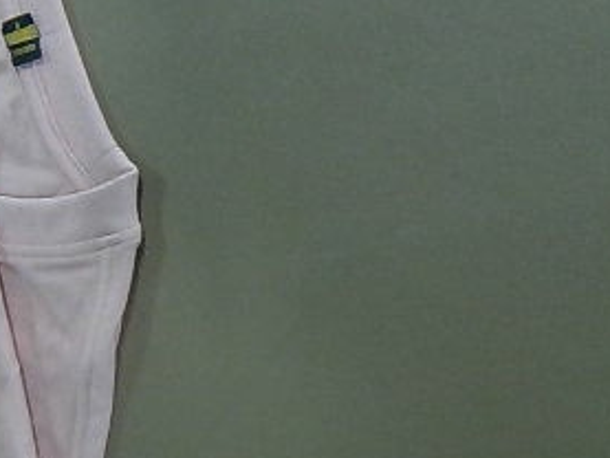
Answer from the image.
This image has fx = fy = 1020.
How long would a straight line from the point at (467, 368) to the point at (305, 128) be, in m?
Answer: 0.092 m
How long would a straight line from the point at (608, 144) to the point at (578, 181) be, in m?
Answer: 0.014 m
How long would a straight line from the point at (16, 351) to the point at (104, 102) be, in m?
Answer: 0.091 m
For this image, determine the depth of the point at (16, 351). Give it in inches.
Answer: 14.2 in
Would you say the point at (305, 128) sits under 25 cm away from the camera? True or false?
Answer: false
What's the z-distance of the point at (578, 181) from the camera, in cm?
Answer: 30.1 cm
